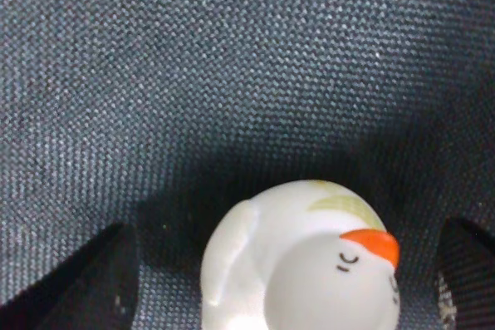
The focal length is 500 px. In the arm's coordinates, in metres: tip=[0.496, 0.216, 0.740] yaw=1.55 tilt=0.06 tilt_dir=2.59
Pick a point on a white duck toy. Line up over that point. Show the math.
White duck toy: at (294, 263)
Going straight down, the gripper lands at: (284, 256)
Gap right in the picture ≈ 0.001 m
Gap up in the picture ≈ 0.011 m
Picture right, in the arm's axes = (cos(yaw), sin(yaw)) = (cos(1.55), sin(1.55)) = (0.021, 1.000)
Picture up, in the arm's axes = (-sin(yaw), cos(yaw)) = (-1.000, 0.021)
Move = gap right × picture right + gap up × picture up = 0.001 × (0.021, 1.000) + 0.011 × (-1.000, 0.021) = (-0.011, 0.001) m
Goal = tip + move = (0.496, 0.216) + (-0.011, 0.001) = (0.485, 0.217) m
Distance to move = √((-0.011)² + 0.001²) = 0.011 m
Lined up before moving (within 0.02 m)? 0.011 < 0.02, so yes
